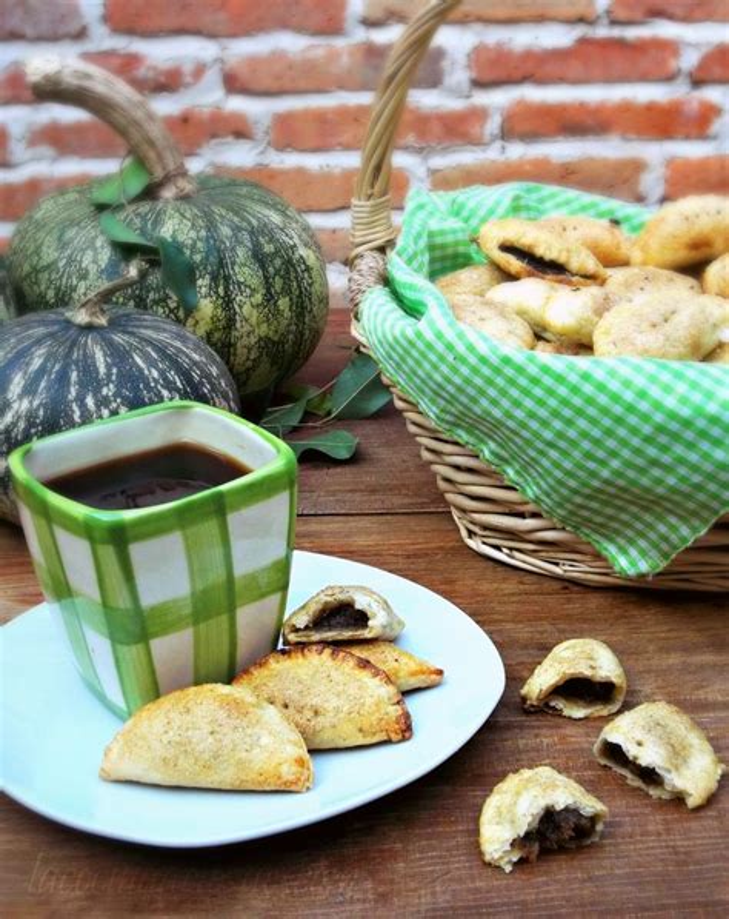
Question: What is the depth value of the brick at (116, 147)? In centimeters, please.
Answer: 163.5

Question: how far away is the pumpkin stem at (116, 116) from the camera in this shot
In centimeters, please.
Answer: 121.8

Question: How far from the camera would you say the dark green squash at (193, 216) is? In centimeters, please.
Answer: 122.6

